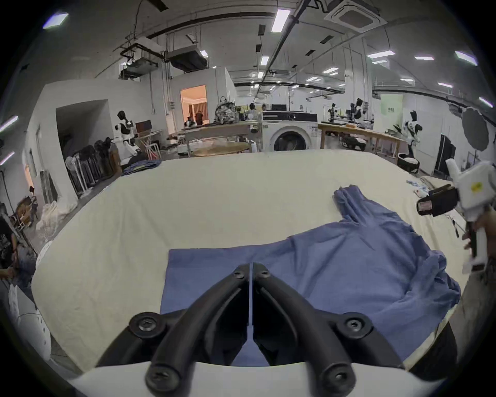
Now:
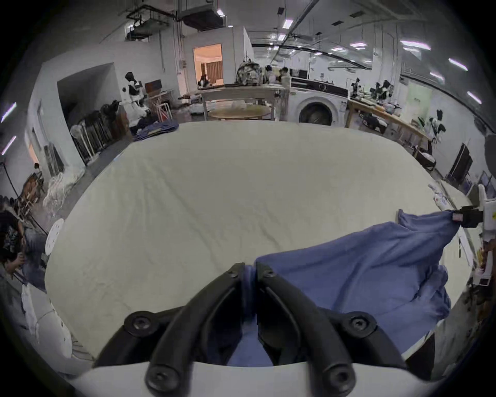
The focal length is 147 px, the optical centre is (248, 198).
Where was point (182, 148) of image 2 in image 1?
[160, 181]
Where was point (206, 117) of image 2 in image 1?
[189, 156]
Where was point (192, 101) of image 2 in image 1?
[179, 141]
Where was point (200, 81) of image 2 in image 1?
[186, 122]
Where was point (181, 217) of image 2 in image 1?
[149, 233]
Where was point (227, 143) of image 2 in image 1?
[199, 175]
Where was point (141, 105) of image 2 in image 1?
[132, 144]
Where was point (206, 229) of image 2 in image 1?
[166, 241]
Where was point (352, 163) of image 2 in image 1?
[316, 177]
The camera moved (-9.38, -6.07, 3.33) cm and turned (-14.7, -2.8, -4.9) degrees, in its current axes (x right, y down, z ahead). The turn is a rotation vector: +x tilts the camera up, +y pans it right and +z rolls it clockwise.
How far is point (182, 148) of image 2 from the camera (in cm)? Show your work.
In image 1: (160, 181)
Lens distortion: too large to triangulate
Depth by eye ≈ 54.8 cm
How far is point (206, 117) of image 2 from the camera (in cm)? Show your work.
In image 1: (189, 156)
Lens distortion: too large to triangulate
Depth by eye ≈ 150.7 cm
